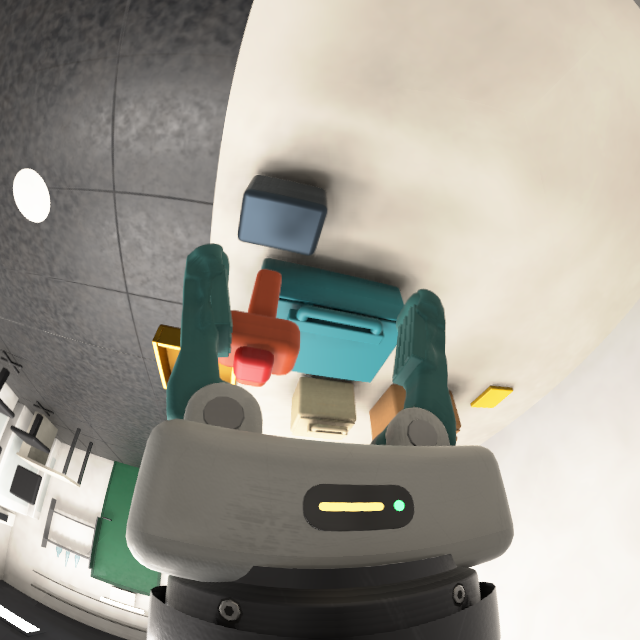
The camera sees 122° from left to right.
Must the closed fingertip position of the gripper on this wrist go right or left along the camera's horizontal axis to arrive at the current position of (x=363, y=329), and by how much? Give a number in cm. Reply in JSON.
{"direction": "right", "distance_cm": 4.1}

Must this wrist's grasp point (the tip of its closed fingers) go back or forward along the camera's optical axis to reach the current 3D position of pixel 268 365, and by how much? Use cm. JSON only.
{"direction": "forward", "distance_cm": 1.9}

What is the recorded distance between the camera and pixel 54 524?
266.5 centimetres

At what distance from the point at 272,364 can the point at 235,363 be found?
0.018 m

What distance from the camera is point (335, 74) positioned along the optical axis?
0.615 feet

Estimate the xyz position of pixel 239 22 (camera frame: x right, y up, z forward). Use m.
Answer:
(-0.268, 0.990, 0.627)

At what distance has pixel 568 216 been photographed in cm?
26.3

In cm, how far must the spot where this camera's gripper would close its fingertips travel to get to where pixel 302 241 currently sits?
13.6

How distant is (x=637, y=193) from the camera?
0.219m

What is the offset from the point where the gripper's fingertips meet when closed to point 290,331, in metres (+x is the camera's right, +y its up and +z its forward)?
(-0.015, -0.020, 0.030)

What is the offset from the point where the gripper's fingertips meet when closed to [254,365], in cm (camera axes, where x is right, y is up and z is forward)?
(-3.1, -3.5, 1.7)

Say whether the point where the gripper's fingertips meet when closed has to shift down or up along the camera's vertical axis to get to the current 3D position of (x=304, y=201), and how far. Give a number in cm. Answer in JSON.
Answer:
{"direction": "up", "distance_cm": 7.9}

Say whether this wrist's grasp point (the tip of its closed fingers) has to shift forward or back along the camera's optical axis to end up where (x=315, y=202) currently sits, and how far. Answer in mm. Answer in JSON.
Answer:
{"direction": "forward", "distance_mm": 105}

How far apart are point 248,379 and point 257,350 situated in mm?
17

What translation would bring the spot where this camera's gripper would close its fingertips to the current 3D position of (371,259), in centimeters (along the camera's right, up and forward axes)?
(5.6, 5.2, 19.6)

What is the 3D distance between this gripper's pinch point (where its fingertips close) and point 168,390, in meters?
0.074

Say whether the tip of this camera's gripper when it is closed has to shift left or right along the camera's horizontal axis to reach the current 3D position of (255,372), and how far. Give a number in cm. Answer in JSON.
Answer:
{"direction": "left", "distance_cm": 3.1}

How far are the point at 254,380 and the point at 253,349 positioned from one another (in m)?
0.017

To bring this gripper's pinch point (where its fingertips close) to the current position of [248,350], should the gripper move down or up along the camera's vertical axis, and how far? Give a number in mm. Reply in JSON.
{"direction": "down", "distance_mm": 28}

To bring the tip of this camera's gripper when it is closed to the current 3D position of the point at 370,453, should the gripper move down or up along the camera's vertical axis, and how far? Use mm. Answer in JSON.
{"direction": "down", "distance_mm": 38}
